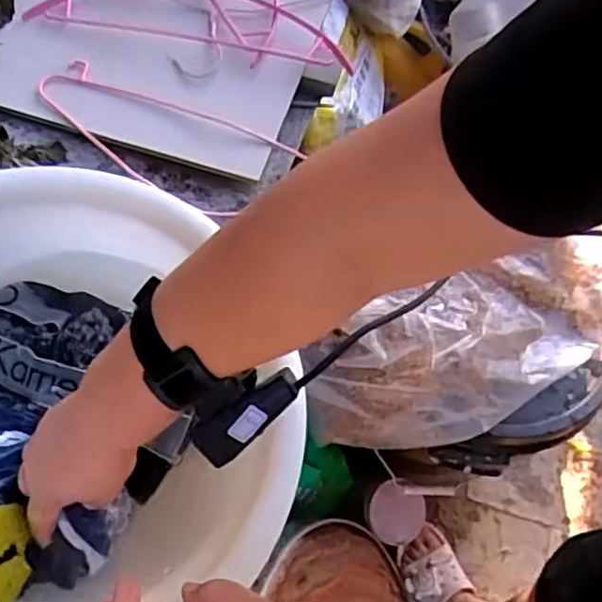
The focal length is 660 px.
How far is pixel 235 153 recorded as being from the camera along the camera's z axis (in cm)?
69.1

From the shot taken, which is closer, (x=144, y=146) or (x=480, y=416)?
(x=144, y=146)

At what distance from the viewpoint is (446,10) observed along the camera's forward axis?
1.296 metres

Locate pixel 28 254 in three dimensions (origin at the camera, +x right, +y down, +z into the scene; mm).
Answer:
(-232, -39, 532)

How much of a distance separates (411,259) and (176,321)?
125 mm

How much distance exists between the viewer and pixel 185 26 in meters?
0.744

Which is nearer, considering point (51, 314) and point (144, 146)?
point (51, 314)

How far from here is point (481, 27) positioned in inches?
47.45

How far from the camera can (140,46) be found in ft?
2.359

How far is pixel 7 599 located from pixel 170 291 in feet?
0.906

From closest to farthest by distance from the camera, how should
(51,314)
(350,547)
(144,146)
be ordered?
(51,314) < (144,146) < (350,547)

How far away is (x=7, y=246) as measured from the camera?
0.522 meters

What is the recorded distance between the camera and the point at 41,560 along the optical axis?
46.6 cm

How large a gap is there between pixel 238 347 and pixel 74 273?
26.1cm

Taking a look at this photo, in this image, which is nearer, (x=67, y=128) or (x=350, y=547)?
(x=67, y=128)

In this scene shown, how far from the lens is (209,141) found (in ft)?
2.265

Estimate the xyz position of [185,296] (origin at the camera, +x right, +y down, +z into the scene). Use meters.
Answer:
(-0.061, -0.003, 0.336)

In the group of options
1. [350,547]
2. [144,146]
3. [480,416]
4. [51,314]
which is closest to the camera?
[51,314]

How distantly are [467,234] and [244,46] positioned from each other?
512 millimetres

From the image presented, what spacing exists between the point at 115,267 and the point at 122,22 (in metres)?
0.352

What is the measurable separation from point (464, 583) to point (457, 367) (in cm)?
46.5

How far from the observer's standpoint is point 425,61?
54.94 inches

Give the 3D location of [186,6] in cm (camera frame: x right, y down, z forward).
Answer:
(-13.7, -35.0, 75.7)
